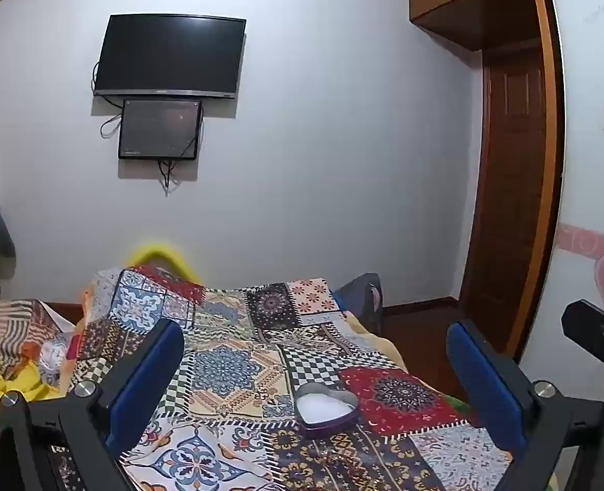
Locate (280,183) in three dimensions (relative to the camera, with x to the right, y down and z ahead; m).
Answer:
(-0.114, -0.321, 1.630)

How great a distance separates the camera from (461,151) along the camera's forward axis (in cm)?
199.8

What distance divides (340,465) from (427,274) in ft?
6.582

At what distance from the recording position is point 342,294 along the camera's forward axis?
1768mm

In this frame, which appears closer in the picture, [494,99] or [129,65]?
[129,65]

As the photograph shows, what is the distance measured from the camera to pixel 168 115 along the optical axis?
1296 mm

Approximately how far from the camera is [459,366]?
0.312 ft

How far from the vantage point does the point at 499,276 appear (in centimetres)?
183.0

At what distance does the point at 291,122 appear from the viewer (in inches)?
61.69

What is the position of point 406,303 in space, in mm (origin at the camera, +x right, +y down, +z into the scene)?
(738, 414, 2141)

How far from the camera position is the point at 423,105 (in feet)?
5.916

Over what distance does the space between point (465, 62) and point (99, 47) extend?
2395 mm

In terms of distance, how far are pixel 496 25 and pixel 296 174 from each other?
1.618 metres

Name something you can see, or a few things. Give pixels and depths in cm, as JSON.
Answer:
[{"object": "heart tin", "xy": [326, 407], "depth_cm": 43.8}, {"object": "bed", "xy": [233, 395], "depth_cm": 45.5}]

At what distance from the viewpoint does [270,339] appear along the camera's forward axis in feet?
2.551

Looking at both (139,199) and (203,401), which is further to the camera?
(139,199)

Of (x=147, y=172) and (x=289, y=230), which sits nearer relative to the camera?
(x=147, y=172)

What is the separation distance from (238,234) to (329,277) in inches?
23.82
